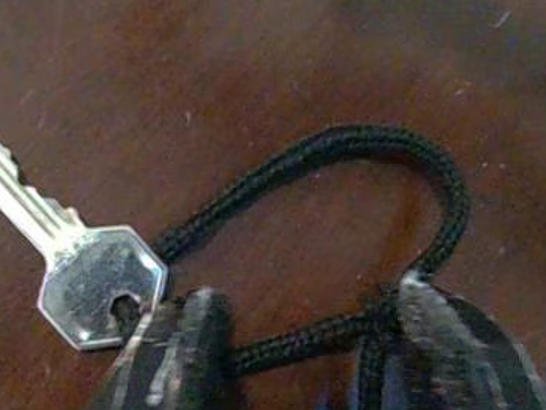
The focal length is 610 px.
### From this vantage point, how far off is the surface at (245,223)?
Approx. 4.9 in.

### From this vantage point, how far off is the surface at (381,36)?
Approx. 5.7 in.

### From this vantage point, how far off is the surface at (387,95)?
Approx. 5.5 in.

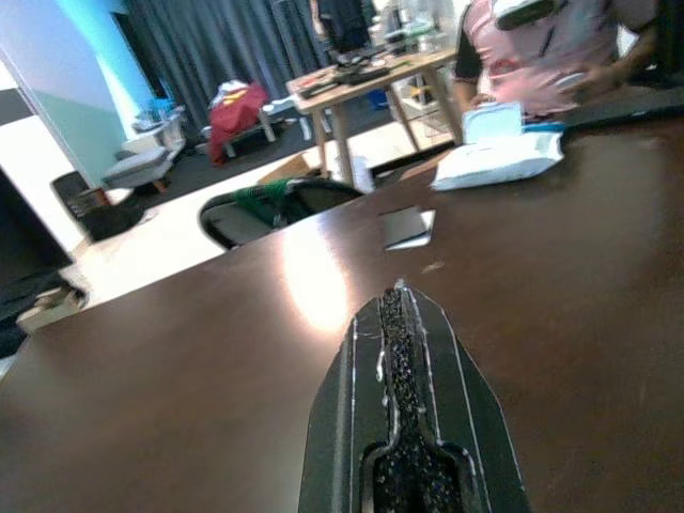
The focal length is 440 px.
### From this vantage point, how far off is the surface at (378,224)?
Approx. 24.4 in.

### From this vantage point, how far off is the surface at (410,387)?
Approx. 2.9 in.

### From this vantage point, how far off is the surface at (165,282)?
Approx. 28.0 in.

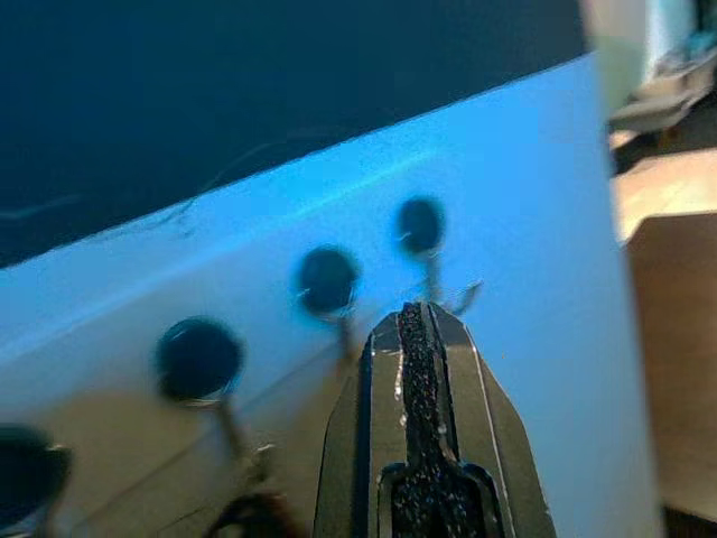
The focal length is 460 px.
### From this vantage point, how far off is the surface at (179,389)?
Approx. 3.6 in.

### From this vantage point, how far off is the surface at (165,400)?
Approx. 3.6 in.

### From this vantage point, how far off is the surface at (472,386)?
Approx. 3.0 in.

